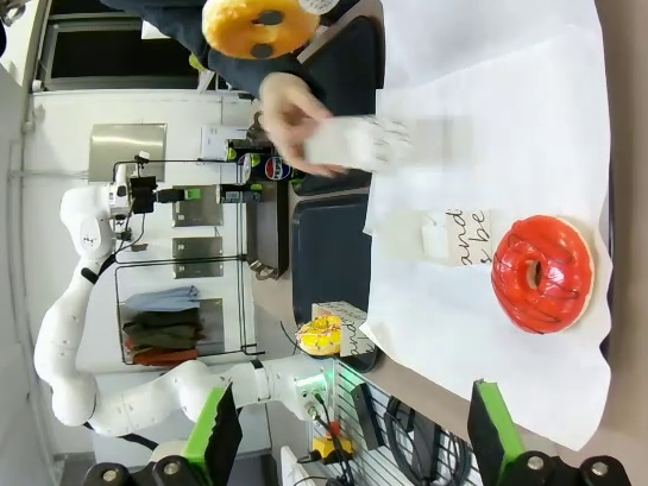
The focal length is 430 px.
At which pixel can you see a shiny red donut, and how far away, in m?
(542, 273), 0.298 m

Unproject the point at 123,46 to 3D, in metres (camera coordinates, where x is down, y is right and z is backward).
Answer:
(-1.860, -1.891, -3.463)

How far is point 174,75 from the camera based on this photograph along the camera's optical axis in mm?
3647

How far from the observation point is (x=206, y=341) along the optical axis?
3.80 m

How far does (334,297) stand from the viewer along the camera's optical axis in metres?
0.73

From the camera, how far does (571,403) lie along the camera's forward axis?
11.05 inches

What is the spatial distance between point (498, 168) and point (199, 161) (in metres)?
3.68

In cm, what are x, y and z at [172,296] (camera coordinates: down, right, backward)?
(46.0, -133.9, -363.5)

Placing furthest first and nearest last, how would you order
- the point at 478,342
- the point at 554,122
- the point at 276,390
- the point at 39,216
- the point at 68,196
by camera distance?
1. the point at 39,216
2. the point at 276,390
3. the point at 68,196
4. the point at 478,342
5. the point at 554,122

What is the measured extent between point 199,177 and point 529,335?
371.8 centimetres

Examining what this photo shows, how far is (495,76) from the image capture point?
1.176 ft

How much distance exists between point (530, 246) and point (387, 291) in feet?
0.72

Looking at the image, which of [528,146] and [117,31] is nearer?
[528,146]

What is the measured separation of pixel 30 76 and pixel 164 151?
5.086 ft

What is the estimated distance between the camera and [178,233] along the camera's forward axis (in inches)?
143.62

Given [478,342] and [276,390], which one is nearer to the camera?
[478,342]

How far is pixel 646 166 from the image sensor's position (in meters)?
0.24

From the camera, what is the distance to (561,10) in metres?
0.28
